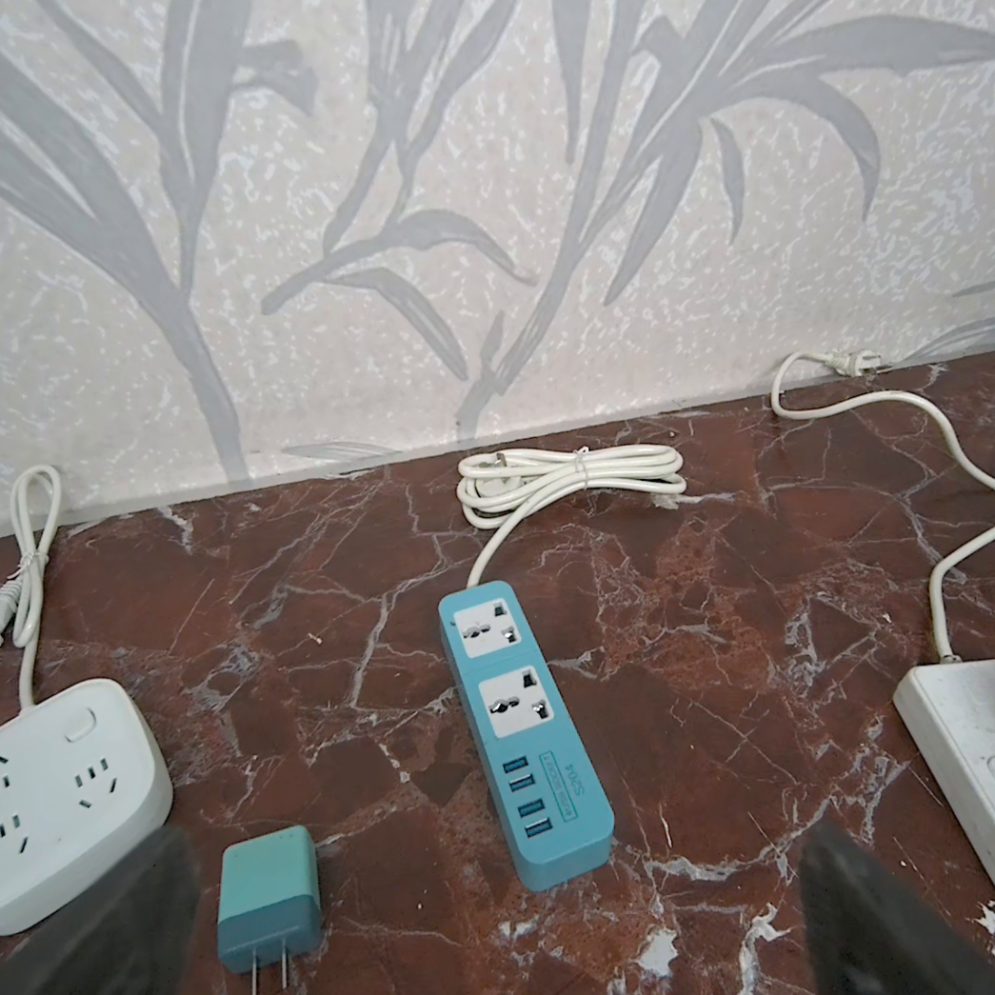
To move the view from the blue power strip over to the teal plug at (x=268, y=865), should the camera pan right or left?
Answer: Left.
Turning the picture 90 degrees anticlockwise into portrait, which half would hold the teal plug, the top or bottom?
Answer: Bottom.
